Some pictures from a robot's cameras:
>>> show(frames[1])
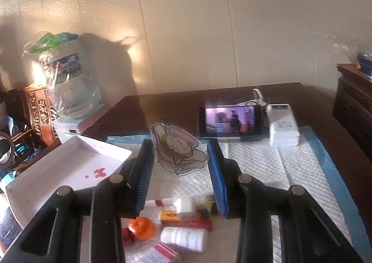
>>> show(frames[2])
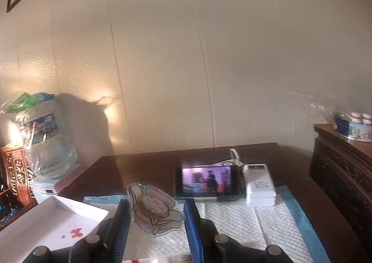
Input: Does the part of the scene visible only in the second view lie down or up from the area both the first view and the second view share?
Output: Up.
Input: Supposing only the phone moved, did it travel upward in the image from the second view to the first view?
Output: Yes.
